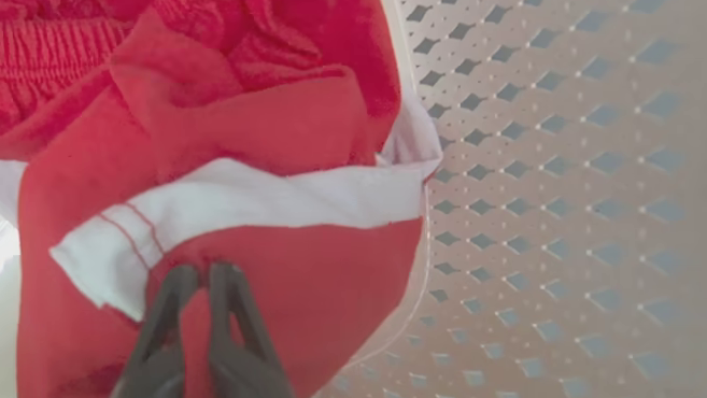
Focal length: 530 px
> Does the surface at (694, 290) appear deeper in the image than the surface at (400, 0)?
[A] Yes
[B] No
B
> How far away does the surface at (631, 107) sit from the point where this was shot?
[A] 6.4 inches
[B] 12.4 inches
A
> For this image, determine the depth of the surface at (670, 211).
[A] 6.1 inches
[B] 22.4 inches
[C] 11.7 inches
A
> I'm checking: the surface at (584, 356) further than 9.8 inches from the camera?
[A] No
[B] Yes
A
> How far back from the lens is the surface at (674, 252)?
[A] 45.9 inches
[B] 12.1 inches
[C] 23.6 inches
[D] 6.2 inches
D
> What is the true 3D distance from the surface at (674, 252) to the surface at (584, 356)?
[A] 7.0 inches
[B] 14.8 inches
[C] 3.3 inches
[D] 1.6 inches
D
